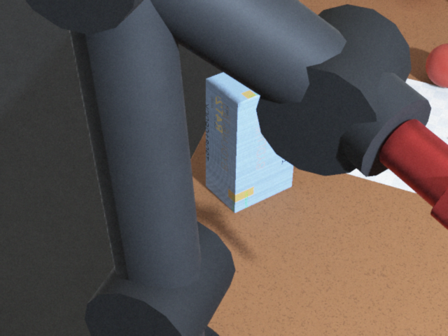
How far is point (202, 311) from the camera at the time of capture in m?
0.77

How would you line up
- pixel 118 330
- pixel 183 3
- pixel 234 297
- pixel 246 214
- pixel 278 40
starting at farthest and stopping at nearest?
1. pixel 246 214
2. pixel 234 297
3. pixel 118 330
4. pixel 278 40
5. pixel 183 3

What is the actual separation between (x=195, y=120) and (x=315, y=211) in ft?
4.73

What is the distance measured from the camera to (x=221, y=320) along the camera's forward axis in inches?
37.48

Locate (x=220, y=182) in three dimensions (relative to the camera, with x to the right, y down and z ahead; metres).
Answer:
(-0.004, 0.018, 1.091)

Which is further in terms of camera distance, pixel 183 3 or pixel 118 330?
pixel 118 330

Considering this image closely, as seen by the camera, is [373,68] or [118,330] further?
[118,330]

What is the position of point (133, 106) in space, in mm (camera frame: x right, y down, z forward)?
(-66, -45, 630)

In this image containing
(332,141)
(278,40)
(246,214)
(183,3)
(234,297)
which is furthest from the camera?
(246,214)

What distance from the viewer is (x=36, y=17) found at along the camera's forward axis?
297.9 cm

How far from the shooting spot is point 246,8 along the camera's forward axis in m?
0.61

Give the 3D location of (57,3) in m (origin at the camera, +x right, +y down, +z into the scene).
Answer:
(-0.111, -0.109, 0.573)

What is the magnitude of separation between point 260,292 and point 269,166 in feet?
0.57

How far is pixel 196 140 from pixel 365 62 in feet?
5.82

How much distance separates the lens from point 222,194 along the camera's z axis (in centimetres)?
110.0

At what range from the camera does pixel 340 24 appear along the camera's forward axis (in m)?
0.71

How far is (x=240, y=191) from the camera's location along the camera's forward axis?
3.522ft

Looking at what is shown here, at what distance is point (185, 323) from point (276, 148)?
0.559ft

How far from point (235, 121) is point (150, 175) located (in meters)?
0.35

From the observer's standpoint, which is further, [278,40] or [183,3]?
[278,40]

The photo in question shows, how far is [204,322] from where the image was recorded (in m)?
0.77

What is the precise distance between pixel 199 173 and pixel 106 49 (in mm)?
561

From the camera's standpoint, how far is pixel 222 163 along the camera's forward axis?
3.505 ft
